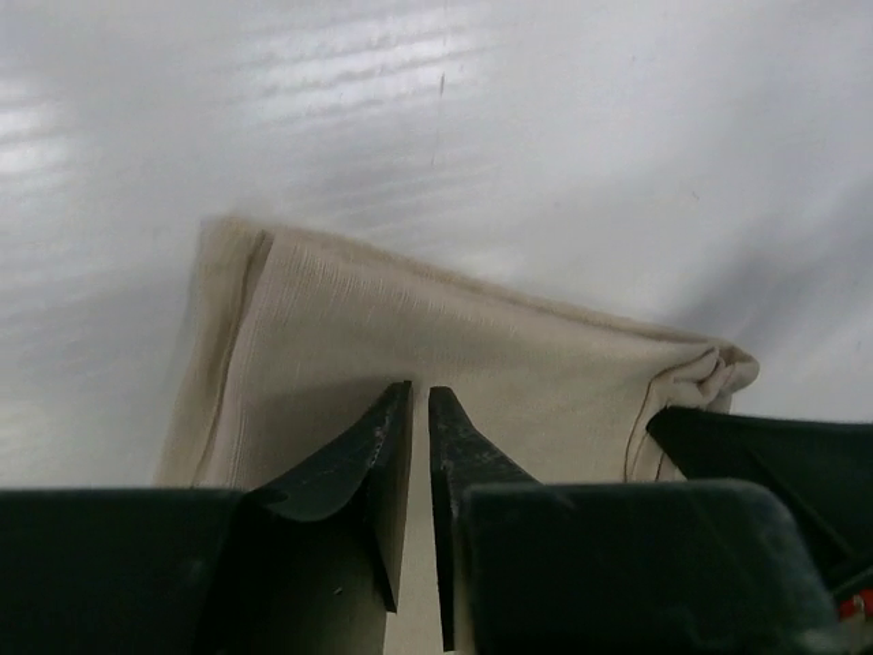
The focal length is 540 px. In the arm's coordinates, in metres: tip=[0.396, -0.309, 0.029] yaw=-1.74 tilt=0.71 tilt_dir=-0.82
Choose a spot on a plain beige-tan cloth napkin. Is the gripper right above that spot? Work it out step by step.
Plain beige-tan cloth napkin: at (314, 319)
Where the gripper would land: (419, 393)
Gap right in the picture ≈ -0.026 m
Gap up in the picture ≈ 0.025 m
Picture right, in the arm's axes = (cos(yaw), sin(yaw)) = (cos(-1.74), sin(-1.74)) = (-0.168, -0.986)
Picture up, in the arm's axes = (-sin(yaw), cos(yaw)) = (0.986, -0.168)
Move = gap right × picture right + gap up × picture up = -0.026 × (-0.168, -0.986) + 0.025 × (0.986, -0.168) = (0.029, 0.021) m
New position = tip + move = (0.396, -0.309) + (0.029, 0.021) = (0.425, -0.288) m
Length of the move = √(0.029² + 0.021²) = 0.036 m
Lined up (within 0.02 m)? 0.036 ≥ 0.02, so no
